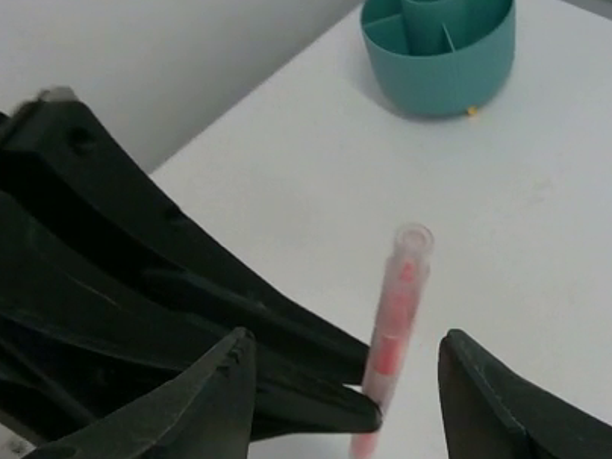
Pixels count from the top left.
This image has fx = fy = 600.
Estimate how far from the lens pixel (367,362) is. Use millimeters. Roughly is fine. Leave out the unit.
Answer:
165
depth of pixel (602,146)
Use millimeters. Roughly is fine. Leave out the unit.
Answer:
535
In this picture, how far from the camera is pixel (197,102)? Use millimeters. Roughly is fine. Leave out the unit.
Answer:
778
What is the true 3D distance from pixel (568,400) to pixel (367,362)? Use millimeters. Roughly is fine. Leave out the unit.
Answer:
326
What distance is pixel (144,97) from the camera at? Use millimeters. Roughly is fine. Leave out the unit.
Answer:
730
Find the distance between pixel (568,400) and the camera. Use millimeters. Roughly is fine. Leave out the unit.
Answer:
423
Depth estimate for pixel (41,220), please. Use millimeters. Roughly is fine. Leave out the unit.
Answer:
165
